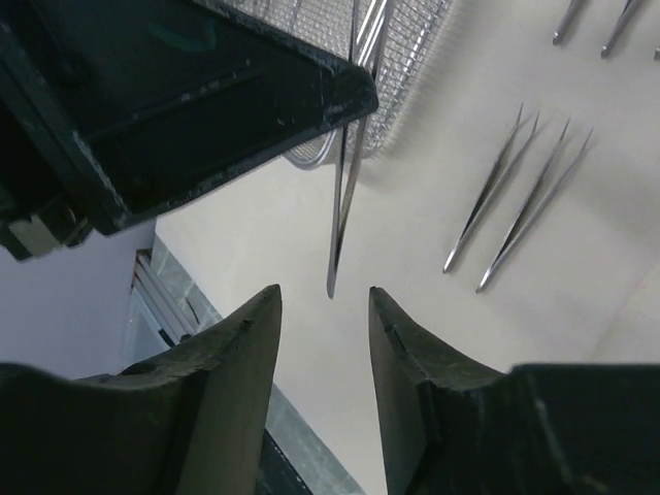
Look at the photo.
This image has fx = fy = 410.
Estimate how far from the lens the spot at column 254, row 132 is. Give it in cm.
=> 11.7
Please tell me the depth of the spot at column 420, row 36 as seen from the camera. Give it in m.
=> 0.290
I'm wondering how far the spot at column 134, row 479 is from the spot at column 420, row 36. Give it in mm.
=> 311
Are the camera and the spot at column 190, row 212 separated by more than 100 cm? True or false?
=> false
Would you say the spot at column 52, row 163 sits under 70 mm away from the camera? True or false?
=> false
